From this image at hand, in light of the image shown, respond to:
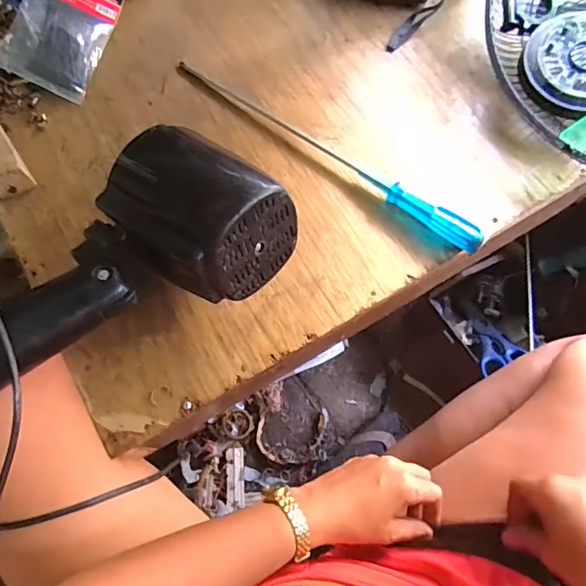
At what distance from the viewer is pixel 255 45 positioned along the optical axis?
1.855ft

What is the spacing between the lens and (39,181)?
490 mm

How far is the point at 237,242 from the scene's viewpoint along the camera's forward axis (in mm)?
348

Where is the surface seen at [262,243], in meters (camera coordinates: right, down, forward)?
(-0.025, -0.039, 0.372)

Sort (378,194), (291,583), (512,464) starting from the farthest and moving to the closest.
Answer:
(378,194) > (512,464) > (291,583)

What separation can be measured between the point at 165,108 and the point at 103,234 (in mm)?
212

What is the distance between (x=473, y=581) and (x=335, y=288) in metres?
0.276

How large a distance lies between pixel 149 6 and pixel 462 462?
0.639 metres

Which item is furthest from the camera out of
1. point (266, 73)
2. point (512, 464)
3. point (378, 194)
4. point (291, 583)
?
point (266, 73)

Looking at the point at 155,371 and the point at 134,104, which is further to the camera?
the point at 134,104

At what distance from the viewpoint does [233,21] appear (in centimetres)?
57.4

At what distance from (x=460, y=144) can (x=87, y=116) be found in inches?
16.41

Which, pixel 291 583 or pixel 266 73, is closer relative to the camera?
pixel 291 583

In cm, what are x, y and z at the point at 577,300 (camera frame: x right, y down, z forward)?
(38.0, 1.1, 65.9)

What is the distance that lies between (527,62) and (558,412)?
354mm

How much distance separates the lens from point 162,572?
31.0 centimetres

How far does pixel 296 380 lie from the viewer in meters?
0.761

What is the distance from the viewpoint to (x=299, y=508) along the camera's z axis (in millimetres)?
385

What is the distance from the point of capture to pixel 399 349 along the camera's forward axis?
30.64 inches

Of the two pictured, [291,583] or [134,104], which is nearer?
[291,583]

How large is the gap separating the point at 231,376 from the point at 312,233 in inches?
6.61

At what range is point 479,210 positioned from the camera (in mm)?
501

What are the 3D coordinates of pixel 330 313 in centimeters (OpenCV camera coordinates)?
(3.5, 2.1, 45.9)
